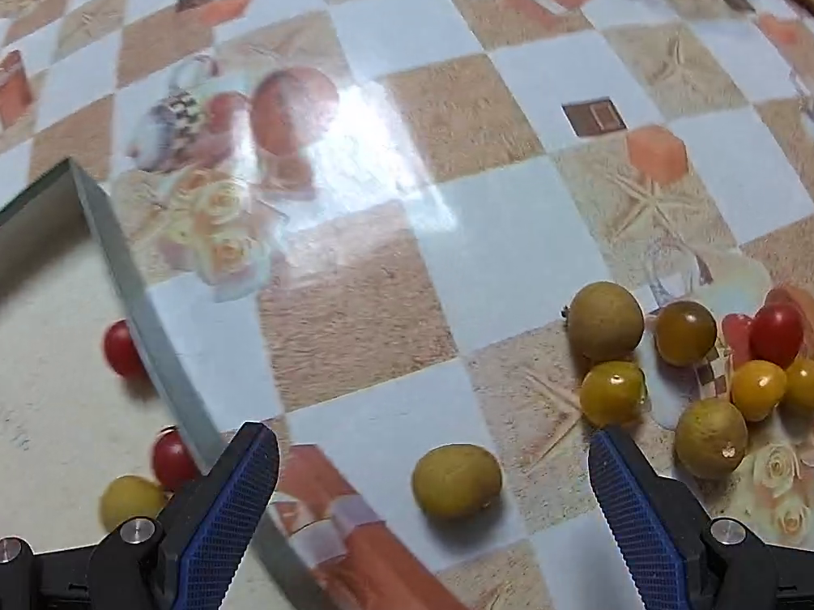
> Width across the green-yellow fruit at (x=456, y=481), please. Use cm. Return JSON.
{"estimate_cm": 2.7}
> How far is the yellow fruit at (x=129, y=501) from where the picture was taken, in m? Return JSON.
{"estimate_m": 0.127}
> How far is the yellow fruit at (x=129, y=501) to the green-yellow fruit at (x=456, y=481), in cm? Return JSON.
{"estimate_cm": 10.3}
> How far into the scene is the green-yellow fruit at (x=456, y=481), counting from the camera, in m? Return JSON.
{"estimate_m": 0.136}
